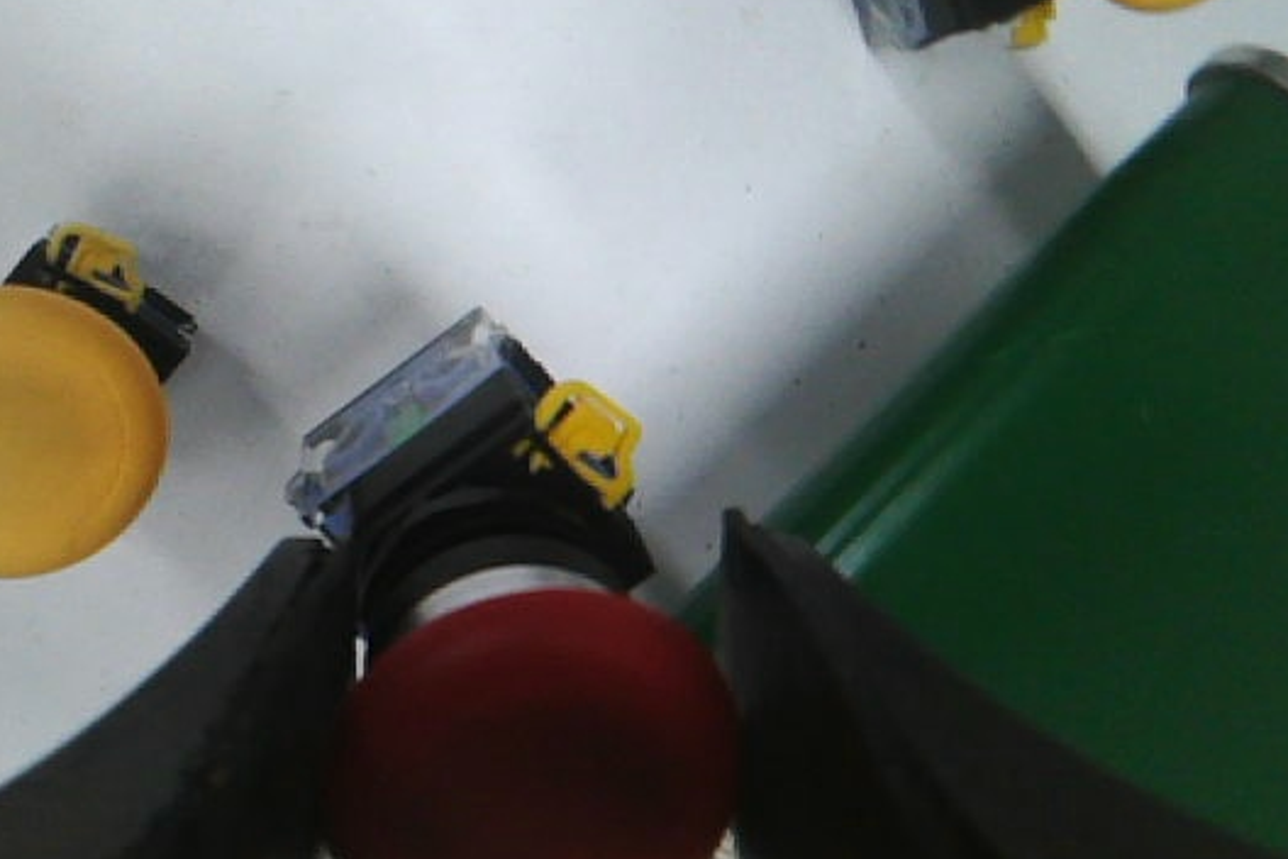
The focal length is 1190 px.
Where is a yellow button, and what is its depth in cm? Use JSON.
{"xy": [6, 411], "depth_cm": 15.2}
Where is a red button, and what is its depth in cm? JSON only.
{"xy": [533, 787], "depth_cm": 10.7}
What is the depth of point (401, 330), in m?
0.239
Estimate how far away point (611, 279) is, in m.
0.248
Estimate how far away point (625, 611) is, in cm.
11.1
